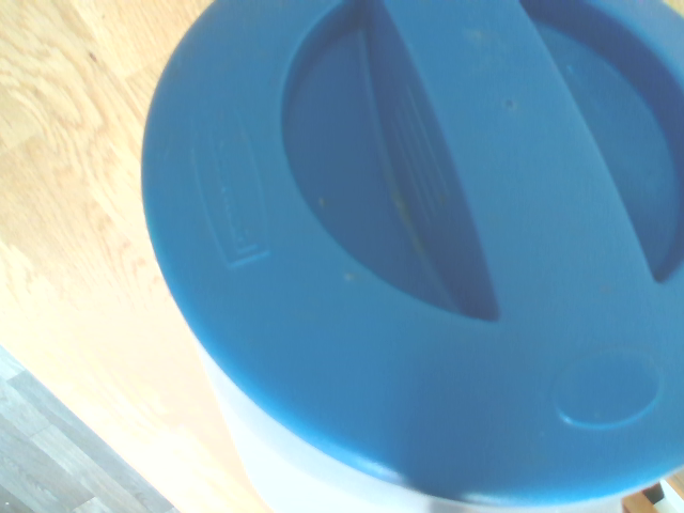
[request] Could you tell me how far apart pixel <59, 175> and pixel <78, 362> really are? Roughly is fine.
[reply] 0.13 m.
[request] Depth of pixel <86, 217> from the viewer? Roughly is fine.
[reply] 0.37 m.
[request] So how far away from us is pixel <78, 362> in this picture? Roughly is fine.
[reply] 0.42 m.
[request] From this vantage point, how far off is pixel <59, 175>? Roughly is fine.
[reply] 0.36 m.
[request] distance from camera to pixel <46, 373>? Roughly is fine.
[reply] 0.41 m.
[request] Depth of pixel <29, 177> from the viewer? Roughly is fine.
[reply] 0.36 m.
[request] Is pixel <56, 327> nearer the camera than pixel <31, 122>, or is it the reverse?
[reply] Pixel <31, 122>.
